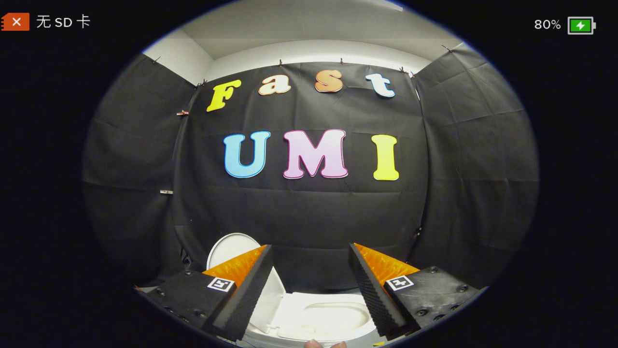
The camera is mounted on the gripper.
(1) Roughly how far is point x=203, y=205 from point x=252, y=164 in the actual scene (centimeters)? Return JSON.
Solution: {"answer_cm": 47.9}
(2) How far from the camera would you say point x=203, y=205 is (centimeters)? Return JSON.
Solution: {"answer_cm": 85.3}
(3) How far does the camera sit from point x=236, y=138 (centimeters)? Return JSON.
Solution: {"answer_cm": 88.9}
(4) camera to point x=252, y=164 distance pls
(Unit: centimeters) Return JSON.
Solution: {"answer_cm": 86.4}
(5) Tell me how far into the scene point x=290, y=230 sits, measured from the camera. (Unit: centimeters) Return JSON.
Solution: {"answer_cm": 81.7}
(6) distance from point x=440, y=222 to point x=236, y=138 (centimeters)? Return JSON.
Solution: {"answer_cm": 139.1}
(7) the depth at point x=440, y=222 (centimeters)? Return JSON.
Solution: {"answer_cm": 68.9}
